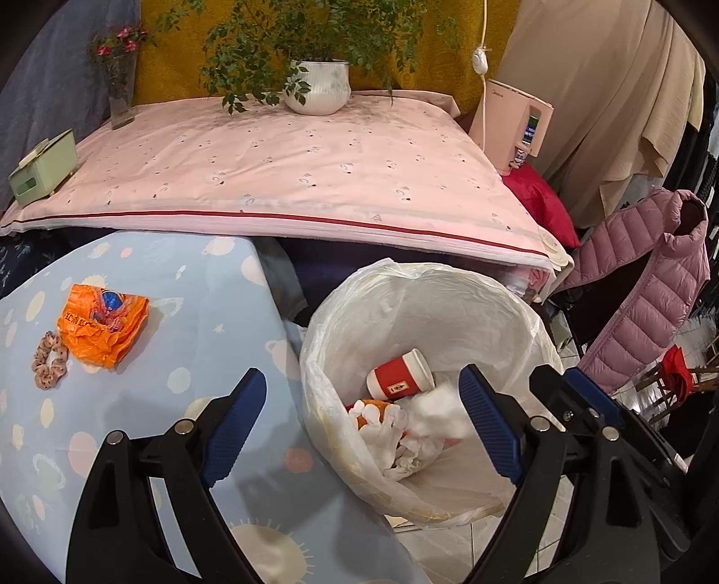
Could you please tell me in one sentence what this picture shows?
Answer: It shows a gripper with blue pads in front of a lined waste bin, with cloth-covered surfaces, a leafy plant and hanging clothes around it.
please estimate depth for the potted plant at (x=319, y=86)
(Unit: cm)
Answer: The potted plant at (x=319, y=86) sits about 47.1 centimeters away.
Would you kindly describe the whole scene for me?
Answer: A bin with a white liner holds a red and white paper cup and some crumpled white waste, beside a blue patterned surface with an orange wrapper and a scrunchie on it. Behind it, a pink cloth-covered surface holds a leafy plant in a white pot, a glass vase of pink flowers and a green container. Clothes, including a pink quilted garment, are on the right.
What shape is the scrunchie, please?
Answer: It is ring-shaped.
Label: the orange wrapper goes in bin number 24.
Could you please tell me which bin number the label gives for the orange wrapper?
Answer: Bin number 24.
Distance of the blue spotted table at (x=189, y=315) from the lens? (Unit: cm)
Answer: The camera is 22.4 centimeters from the blue spotted table at (x=189, y=315).
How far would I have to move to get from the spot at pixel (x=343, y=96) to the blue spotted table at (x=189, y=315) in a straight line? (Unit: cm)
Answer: Just about 56.8 centimeters.
